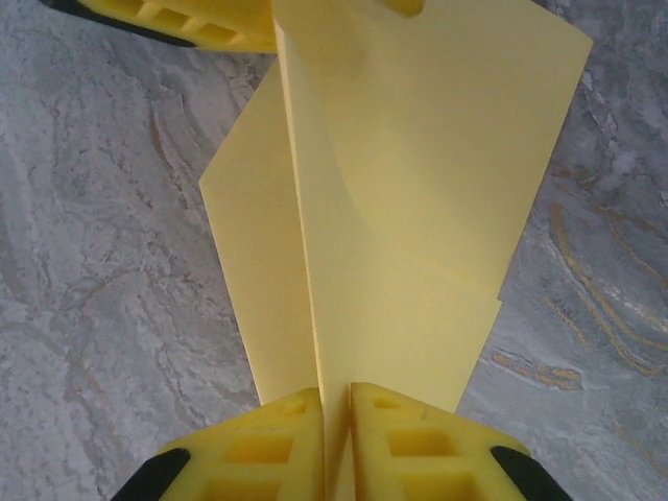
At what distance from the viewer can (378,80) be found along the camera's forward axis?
13.5 cm

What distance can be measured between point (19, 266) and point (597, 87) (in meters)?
0.195

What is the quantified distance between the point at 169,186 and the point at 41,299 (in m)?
0.051

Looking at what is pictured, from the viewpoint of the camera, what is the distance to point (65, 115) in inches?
5.54

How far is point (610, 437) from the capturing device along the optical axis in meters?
0.105

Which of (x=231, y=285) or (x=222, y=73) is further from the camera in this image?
(x=222, y=73)

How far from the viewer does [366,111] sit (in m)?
0.132

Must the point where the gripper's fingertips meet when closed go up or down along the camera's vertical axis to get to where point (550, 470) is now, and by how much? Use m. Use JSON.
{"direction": "down", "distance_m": 0.021}

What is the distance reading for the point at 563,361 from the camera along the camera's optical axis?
0.111 meters

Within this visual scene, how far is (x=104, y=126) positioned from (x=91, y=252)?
0.147ft

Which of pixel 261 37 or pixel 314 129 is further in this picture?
pixel 314 129

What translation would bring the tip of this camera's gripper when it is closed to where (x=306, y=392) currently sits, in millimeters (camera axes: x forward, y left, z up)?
(-8, 7, 5)

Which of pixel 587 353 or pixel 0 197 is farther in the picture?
pixel 0 197

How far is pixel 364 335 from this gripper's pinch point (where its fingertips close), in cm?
2.3

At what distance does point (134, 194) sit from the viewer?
0.131 m

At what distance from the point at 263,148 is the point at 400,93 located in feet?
0.158

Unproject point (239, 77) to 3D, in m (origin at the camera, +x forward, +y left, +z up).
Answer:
(0.142, 0.033, 0.061)

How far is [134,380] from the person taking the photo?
11.5 cm

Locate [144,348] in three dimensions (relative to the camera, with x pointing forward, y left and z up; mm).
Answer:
(117, 55, -28)

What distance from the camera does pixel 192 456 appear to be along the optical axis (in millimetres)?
62

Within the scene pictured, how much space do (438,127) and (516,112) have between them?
0.026 m

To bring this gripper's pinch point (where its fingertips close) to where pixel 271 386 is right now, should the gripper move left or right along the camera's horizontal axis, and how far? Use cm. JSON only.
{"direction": "left", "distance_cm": 1.8}

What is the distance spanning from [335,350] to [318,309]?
0.012 m

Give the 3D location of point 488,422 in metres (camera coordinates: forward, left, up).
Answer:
(0.107, -0.041, -0.045)

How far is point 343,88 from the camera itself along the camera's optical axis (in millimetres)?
136
